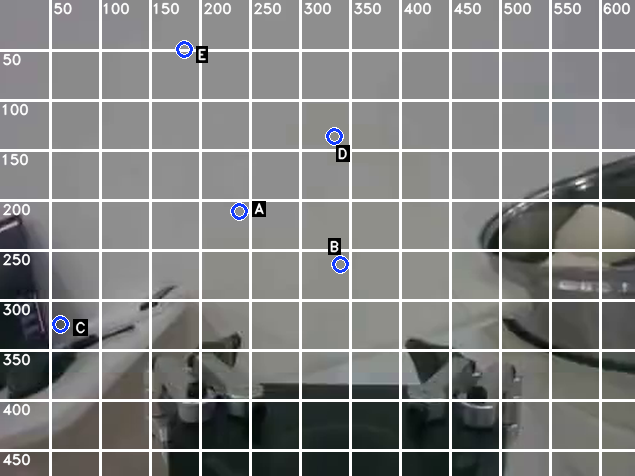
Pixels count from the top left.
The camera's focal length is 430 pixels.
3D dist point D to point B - 213mm.
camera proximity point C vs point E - Point E.
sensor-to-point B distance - 729mm.
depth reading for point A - 726mm.
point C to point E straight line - 570mm.
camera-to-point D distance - 676mm.
